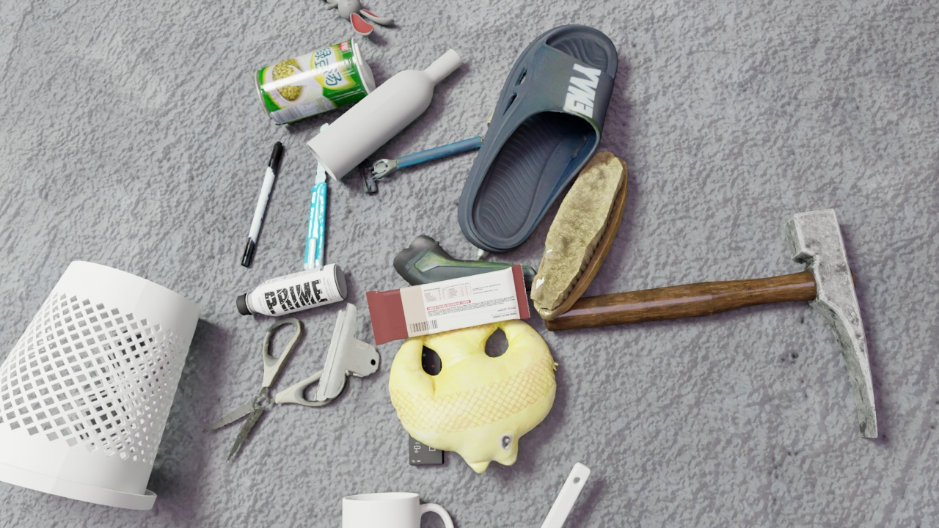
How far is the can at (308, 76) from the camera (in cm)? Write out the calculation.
Edges: (261, 101), (369, 65)
Real span across the line of sight ≈ 13.0 cm
Span in pixels = √((369 - 261)² + (101 - 65)²) = 114 px
Focal length ≈ 670 px
Depth = focal length × real span / span in pixels = 670 × 13.0 / 114 = 76.4 cm
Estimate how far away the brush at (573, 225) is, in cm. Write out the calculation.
Edges: (618, 157), (543, 319)
Real span across the line of sight ≈ 18.3 cm
Span in pixels = √((618 - 543)² + (319 - 157)²) = 179 px
Depth = focal length × real span / span in pixels = 670 × 18.3 / 179 = 68.5 cm
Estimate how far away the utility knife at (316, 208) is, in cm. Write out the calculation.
Edges: (322, 165), (313, 268)
Real span across the line of sight ≈ 11.8 cm
Span in pixels = √((322 - 313)² + (268 - 165)²) = 103 px
Depth = focal length × real span / span in pixels = 670 × 11.8 / 103 = 76.8 cm
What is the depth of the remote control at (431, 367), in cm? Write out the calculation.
Edges: (426, 348), (426, 466)
Real span across the line of sight ≈ 12.3 cm
Span in pixels = 466 - 348 = 118 px
Depth = focal length × real span / span in pixels = 670 × 12.3 / 118 = 69.8 cm
